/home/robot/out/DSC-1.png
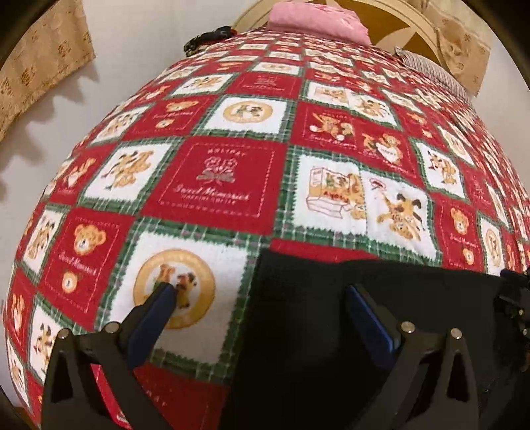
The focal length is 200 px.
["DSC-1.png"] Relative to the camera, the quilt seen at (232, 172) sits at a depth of 158 mm.
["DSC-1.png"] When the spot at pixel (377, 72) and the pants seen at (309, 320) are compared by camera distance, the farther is the spot at pixel (377, 72).
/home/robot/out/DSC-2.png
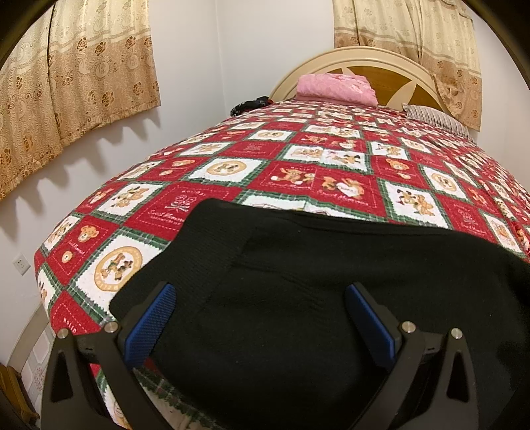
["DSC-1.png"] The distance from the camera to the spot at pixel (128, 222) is 133 mm.
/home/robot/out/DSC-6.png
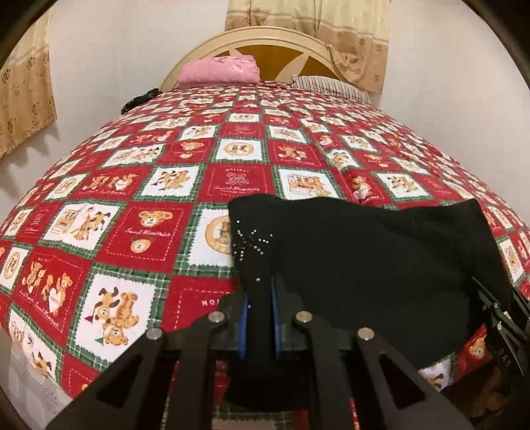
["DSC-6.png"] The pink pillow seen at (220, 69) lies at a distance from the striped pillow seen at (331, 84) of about 822 mm.
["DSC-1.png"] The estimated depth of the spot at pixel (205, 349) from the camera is 95 mm.
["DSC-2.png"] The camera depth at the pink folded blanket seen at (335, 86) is 1056 mm.
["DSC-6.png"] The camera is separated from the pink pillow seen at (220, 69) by 1067 mm.
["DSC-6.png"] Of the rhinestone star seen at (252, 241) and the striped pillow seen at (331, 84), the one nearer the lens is the rhinestone star.
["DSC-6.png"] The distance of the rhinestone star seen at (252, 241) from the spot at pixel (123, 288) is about 120 mm.
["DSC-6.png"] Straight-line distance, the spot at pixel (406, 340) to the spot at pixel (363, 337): 82 mm.
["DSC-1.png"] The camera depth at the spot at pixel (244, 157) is 166 mm.
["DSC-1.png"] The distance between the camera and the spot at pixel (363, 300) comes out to 89 mm.
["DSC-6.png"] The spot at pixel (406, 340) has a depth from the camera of 96 mm.
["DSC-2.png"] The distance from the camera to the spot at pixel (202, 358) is 83 mm.
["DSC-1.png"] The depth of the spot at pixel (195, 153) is 169 mm.
